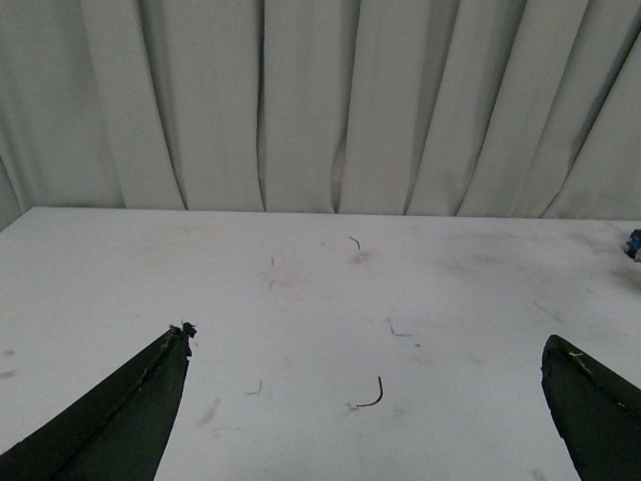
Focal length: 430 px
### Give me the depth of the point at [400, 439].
14.2 inches.

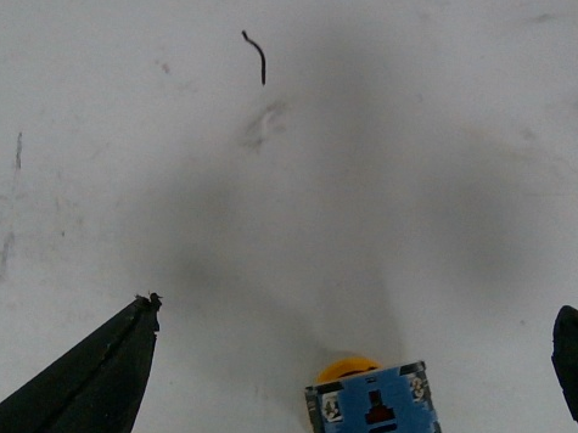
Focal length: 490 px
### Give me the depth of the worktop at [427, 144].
9.3 inches.

